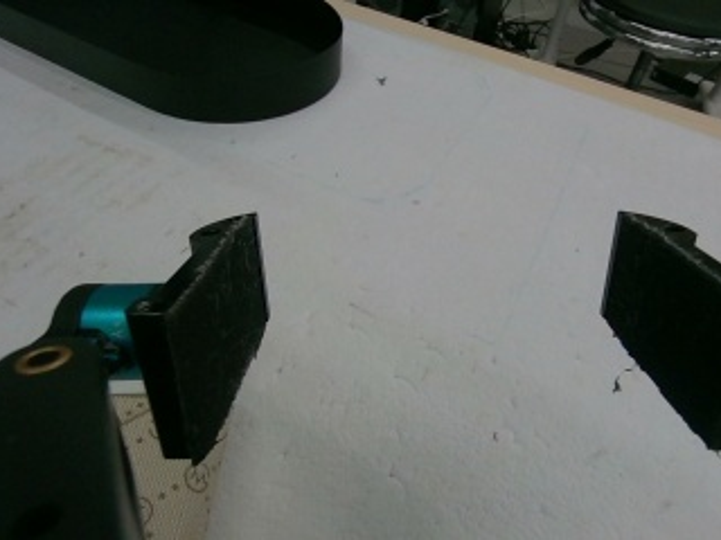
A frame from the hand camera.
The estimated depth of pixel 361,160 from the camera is 0.285 m.
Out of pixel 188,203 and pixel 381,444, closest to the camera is pixel 381,444.
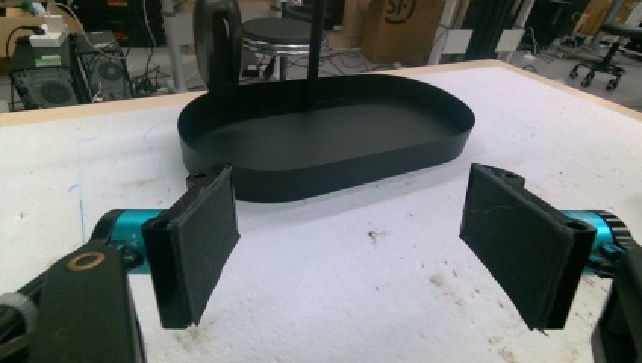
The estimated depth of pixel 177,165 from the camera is 0.274 m.
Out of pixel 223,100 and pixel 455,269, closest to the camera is pixel 455,269.
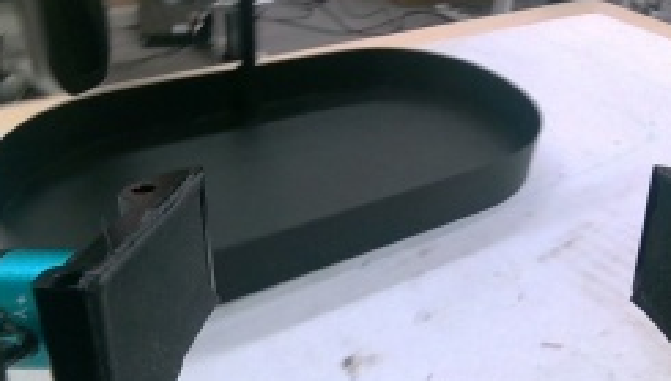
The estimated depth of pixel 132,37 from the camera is 2.225 m.
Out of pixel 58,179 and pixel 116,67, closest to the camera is pixel 58,179.
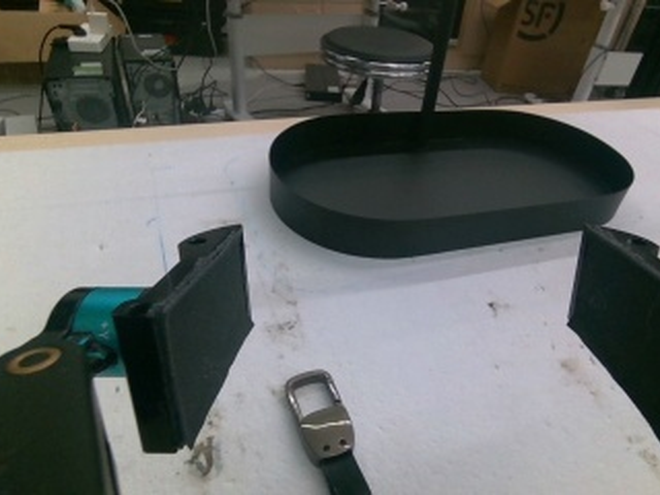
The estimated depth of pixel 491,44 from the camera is 2.763 m.
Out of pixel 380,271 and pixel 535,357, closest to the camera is pixel 535,357.
